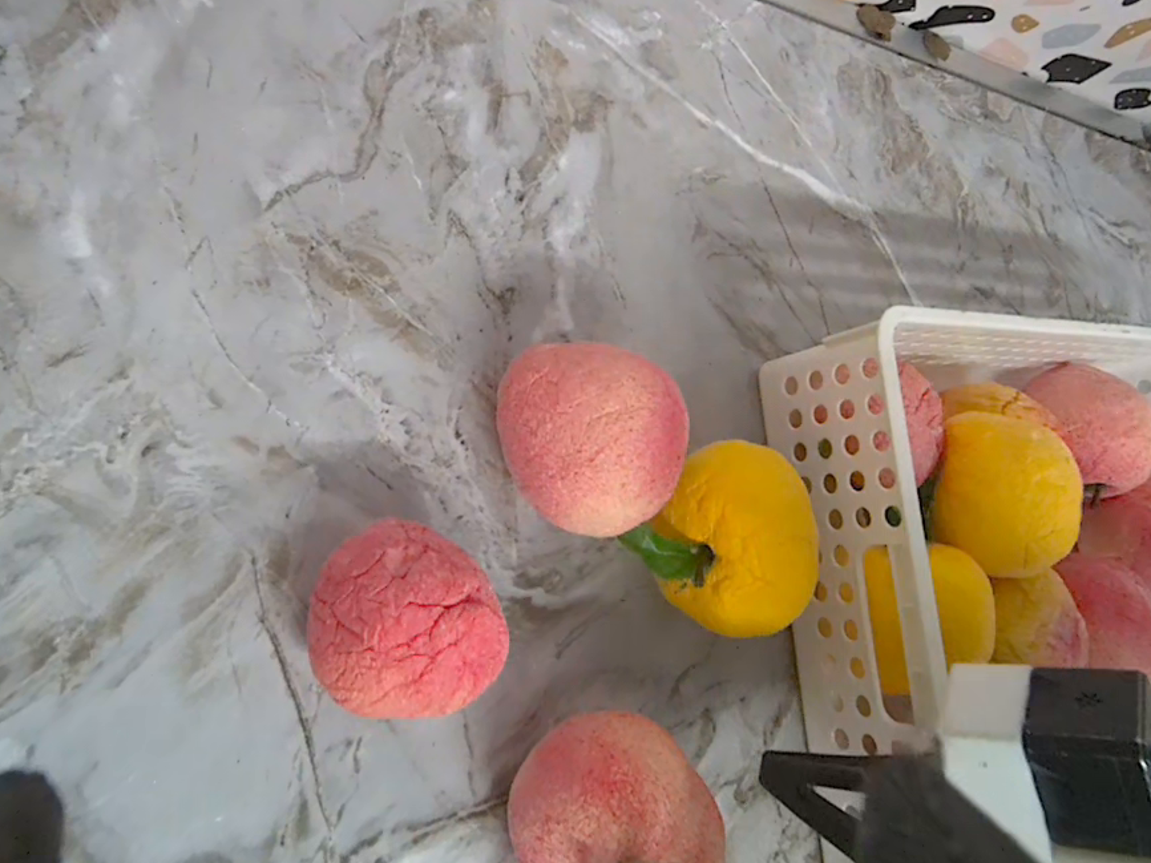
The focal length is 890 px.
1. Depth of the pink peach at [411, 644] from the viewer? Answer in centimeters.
It's about 27.4 centimeters away.
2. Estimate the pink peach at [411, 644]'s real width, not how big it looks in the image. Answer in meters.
My estimate is 0.059 meters.
